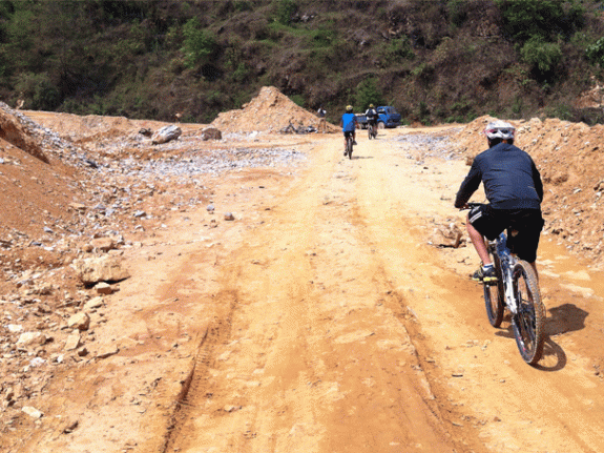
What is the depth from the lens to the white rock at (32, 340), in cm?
509.4
